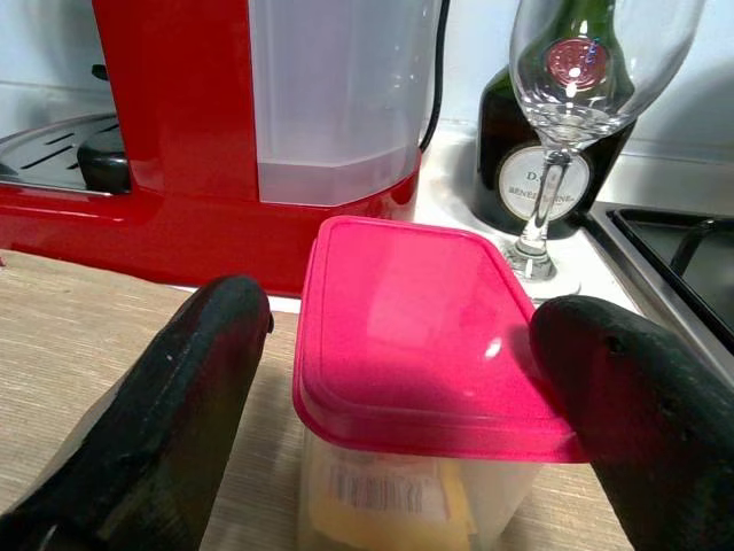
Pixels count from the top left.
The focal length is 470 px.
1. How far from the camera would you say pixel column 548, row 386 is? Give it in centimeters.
Somewhere near 10 centimeters.
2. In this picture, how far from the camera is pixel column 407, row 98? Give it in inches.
Around 9 inches.
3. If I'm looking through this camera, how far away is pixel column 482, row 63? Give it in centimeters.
About 37 centimeters from the camera.
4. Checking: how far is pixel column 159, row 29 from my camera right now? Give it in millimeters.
The depth is 178 millimeters.
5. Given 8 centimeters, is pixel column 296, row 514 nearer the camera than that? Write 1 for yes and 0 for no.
0
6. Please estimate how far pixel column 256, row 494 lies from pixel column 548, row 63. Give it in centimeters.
The distance is about 22 centimeters.
